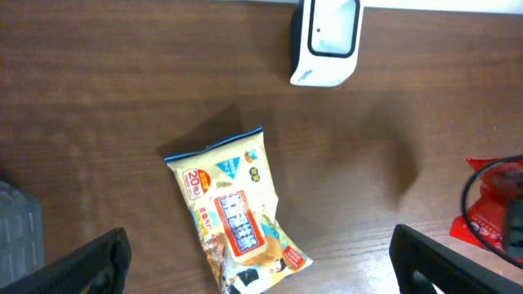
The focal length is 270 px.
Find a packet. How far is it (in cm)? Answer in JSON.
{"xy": [222, 172], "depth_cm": 35.4}
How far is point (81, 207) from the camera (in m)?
0.342
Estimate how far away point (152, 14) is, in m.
0.384
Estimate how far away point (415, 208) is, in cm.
46.6
